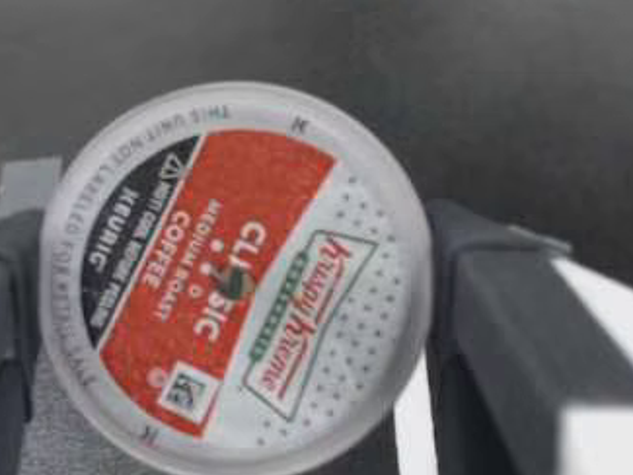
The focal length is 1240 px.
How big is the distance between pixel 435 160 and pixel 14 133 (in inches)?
5.01

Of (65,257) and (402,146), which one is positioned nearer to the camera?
(65,257)

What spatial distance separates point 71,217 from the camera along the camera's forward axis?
11.7cm

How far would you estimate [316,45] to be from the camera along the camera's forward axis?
1.268 ft

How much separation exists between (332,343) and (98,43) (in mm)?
297

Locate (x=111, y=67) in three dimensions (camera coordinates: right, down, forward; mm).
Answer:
(-64, -54, 387)

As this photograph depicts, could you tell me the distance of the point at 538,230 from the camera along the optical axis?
339 millimetres

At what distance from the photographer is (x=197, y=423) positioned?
11.5 cm

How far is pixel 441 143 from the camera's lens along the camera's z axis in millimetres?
359

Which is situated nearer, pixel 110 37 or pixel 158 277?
pixel 158 277

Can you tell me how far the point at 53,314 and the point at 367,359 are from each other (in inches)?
1.17

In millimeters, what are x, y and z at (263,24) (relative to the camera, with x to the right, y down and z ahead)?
(-17, -68, 394)

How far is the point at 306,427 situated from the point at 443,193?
0.238 meters

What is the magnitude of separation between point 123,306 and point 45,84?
0.926 feet

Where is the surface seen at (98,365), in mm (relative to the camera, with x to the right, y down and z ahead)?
(-21, 12, 116)

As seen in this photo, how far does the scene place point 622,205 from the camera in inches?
13.48

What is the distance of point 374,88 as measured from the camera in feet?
1.227

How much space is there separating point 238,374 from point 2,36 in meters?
0.311

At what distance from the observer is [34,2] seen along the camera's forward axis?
40.9cm

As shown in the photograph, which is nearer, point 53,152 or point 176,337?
point 176,337

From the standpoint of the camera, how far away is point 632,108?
1.188 feet
